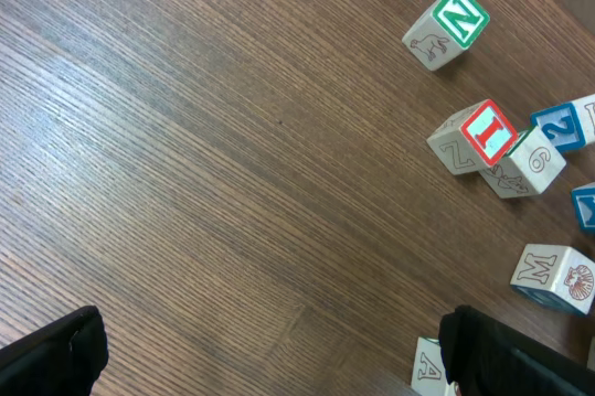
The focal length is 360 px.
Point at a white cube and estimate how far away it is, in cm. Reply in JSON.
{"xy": [522, 175], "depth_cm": 20.7}
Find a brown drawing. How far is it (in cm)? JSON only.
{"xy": [581, 279], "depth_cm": 20.7}
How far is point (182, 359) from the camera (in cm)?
18.4
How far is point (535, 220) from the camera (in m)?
0.240
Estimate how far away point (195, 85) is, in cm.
19.8
